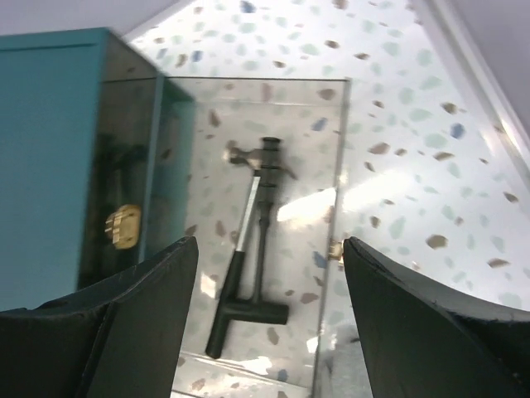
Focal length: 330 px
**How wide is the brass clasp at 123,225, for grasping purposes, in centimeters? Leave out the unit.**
2.9

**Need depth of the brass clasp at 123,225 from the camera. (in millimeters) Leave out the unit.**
285

